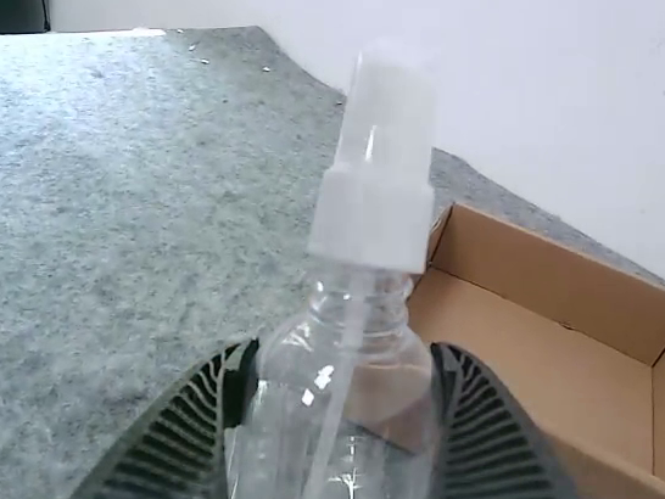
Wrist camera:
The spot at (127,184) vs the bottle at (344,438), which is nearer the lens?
the bottle at (344,438)
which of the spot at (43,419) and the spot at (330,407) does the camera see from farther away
the spot at (43,419)
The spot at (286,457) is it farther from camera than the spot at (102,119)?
no
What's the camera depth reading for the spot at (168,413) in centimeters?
~9.9 centimeters
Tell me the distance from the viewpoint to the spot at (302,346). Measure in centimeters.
~11.7 centimeters
